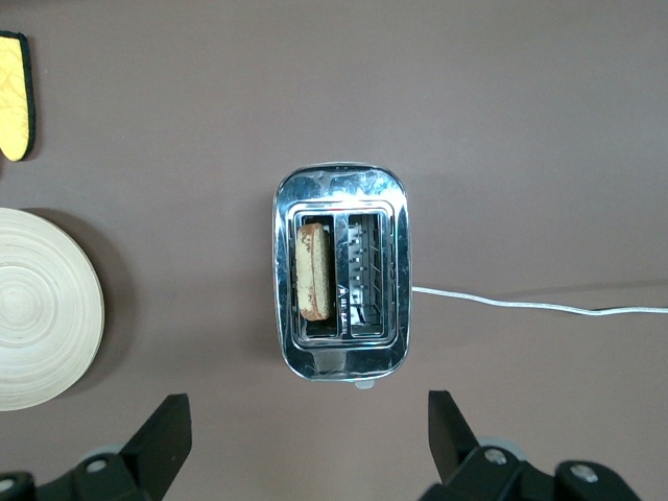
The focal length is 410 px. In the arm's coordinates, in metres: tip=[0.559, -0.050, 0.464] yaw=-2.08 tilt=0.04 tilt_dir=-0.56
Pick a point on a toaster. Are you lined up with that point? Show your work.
Toaster: at (340, 193)
Going straight down, the gripper lands at: (324, 285)
Error right in the image ≈ 0.020 m
Error up in the image ≈ 0.102 m
Image right, in the arm's axes = (cos(yaw), sin(yaw)) = (cos(-2.08), sin(-2.08)) = (-0.487, -0.873)
Image up, in the arm's axes = (-sin(yaw), cos(yaw)) = (0.873, -0.487)
Move = error right × image right + error up × image up = 0.020 × (-0.487, -0.873) + 0.102 × (0.873, -0.487) = (0.079, -0.067) m
Target = tip + move = (0.559, -0.050) + (0.079, -0.067) = (0.638, -0.117) m
Distance to move = √(0.079² + (-0.067)²) = 0.104 m
Lined up (within 0.02 m)? 0.104 ≥ 0.02, so no
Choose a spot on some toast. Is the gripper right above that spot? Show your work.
Toast: at (314, 275)
Going straight down, the gripper lands at: (324, 285)
Error right in the image ≈ -0.010 m
Error up in the image ≈ 0.013 m
Image right, in the arm's axes = (cos(yaw), sin(yaw)) = (cos(-2.08), sin(-2.08)) = (-0.487, -0.873)
Image up, in the arm's axes = (-sin(yaw), cos(yaw)) = (0.873, -0.487)
Move = error right × image right + error up × image up = -0.010 × (-0.487, -0.873) + 0.013 × (0.873, -0.487) = (0.016, 0.002) m
Target = tip + move = (0.559, -0.050) + (0.016, 0.002) = (0.575, -0.048) m
Distance to move = √(0.016² + 0.002²) = 0.016 m
Lined up (within 0.02 m)? 0.016 < 0.02, so yes
